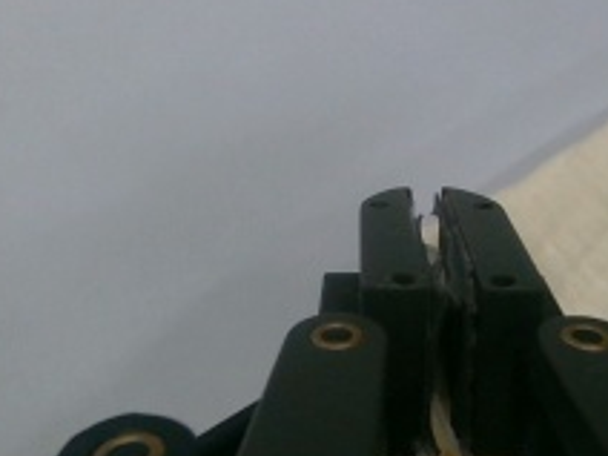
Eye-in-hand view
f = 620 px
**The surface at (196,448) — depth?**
Its depth is about 6.3 centimeters.

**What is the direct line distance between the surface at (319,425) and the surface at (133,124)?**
Best guess: 11.4 centimeters.

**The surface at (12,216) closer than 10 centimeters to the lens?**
No.

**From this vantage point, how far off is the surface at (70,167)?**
Close to 15.1 centimeters.

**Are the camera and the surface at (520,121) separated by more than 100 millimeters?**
Yes.

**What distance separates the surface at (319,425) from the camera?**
About 6.1 centimeters.

